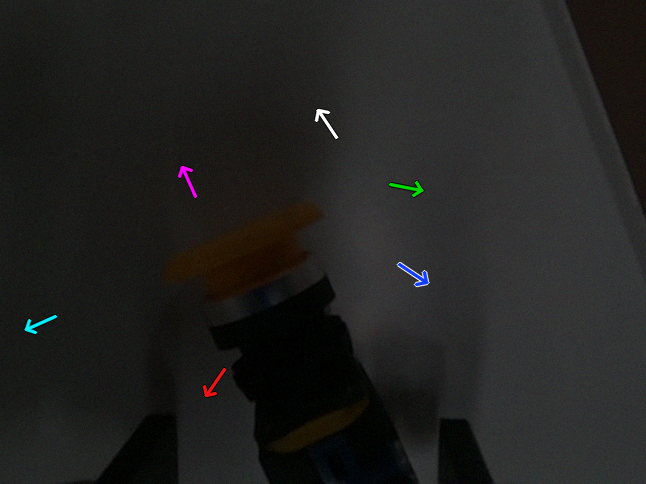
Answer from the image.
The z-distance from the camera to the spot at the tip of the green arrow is 0.167 m.
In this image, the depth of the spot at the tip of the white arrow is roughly 0.164 m.
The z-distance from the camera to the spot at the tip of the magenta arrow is 0.162 m.
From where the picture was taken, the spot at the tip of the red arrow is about 0.165 m away.
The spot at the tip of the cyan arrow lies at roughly 0.162 m from the camera.
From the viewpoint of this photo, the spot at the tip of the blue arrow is 0.168 m away.
